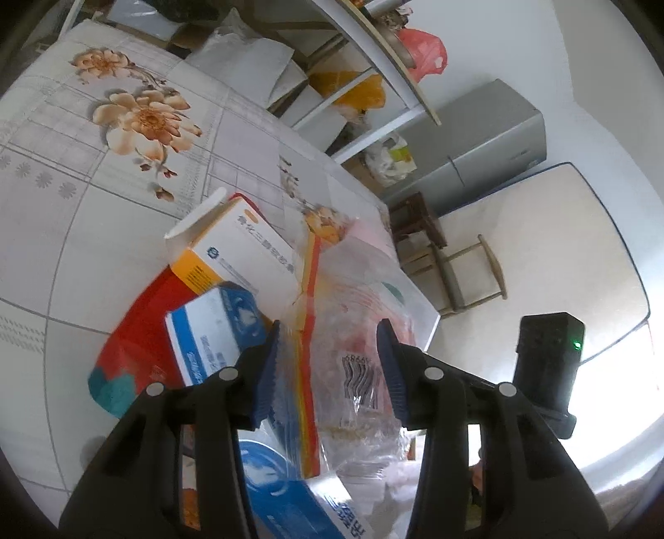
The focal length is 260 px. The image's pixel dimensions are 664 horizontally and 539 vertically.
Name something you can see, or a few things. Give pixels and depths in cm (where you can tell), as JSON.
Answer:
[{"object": "floral-clothed bench", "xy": [83, 207]}, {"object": "red packet", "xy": [133, 344], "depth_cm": 10.2}, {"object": "orange-and-white medicine box", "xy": [233, 253], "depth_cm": 15.7}, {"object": "clear plastic bag", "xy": [353, 373]}, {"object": "blue-and-white box", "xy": [211, 336], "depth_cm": 11.4}]

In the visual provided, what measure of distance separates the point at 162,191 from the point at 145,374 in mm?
139

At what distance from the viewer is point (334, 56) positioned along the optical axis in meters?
1.333

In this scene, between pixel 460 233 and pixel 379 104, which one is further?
pixel 460 233

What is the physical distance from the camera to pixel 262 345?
0.304 feet

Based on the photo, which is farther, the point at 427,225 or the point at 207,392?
the point at 427,225

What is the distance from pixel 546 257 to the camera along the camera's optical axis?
130.2 centimetres

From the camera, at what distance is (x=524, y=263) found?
140.0 centimetres

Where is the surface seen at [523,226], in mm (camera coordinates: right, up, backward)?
(1388, 273, -1472)

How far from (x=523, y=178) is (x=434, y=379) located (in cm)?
224.6

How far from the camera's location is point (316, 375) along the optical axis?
0.348 ft

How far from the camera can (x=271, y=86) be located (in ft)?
3.102

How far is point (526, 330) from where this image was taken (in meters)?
0.207

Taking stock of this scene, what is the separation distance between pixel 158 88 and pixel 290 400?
331 millimetres

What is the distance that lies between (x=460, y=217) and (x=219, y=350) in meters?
2.050

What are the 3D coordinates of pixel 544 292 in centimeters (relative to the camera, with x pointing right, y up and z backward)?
(138.8, -18.6, -125.2)

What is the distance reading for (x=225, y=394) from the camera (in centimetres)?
6.5

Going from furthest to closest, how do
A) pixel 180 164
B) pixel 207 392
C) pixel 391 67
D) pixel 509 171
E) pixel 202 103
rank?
pixel 509 171 > pixel 391 67 > pixel 202 103 > pixel 180 164 > pixel 207 392
